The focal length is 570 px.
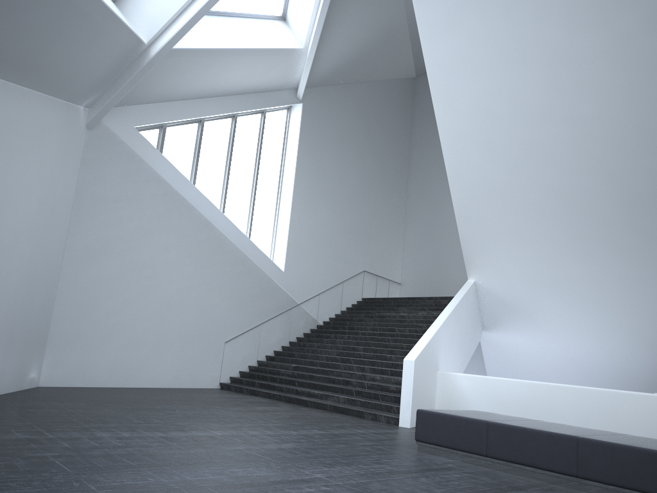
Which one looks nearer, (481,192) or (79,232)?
(79,232)

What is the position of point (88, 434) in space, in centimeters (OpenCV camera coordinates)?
(-282, 221, 668)

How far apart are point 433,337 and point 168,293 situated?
6721 mm

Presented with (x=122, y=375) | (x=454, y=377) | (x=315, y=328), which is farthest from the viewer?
(x=315, y=328)

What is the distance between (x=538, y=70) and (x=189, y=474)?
29.6 ft

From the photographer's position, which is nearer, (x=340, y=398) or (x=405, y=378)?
(x=405, y=378)

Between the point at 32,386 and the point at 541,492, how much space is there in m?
9.59

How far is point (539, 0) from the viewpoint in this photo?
9.54 meters

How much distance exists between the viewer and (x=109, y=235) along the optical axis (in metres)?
13.0

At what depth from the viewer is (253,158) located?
18206 mm

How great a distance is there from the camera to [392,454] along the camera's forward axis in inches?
294

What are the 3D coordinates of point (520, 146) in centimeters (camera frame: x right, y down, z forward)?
(402, -210, 1191)

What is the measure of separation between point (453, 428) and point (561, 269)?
24.2 feet

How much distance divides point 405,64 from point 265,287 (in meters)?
12.4

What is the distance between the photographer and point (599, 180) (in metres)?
11.1

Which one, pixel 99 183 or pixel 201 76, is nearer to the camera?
pixel 99 183

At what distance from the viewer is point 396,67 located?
2388 centimetres

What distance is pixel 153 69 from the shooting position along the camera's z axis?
41.5ft

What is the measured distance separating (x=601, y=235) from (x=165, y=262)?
10.2 meters

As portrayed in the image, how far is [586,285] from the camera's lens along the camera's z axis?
13285mm

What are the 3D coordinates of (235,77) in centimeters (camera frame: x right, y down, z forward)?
(-254, -463, 1557)

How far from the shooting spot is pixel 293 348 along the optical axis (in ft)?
58.3

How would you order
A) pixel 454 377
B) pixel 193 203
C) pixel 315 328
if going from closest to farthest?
pixel 454 377 → pixel 193 203 → pixel 315 328
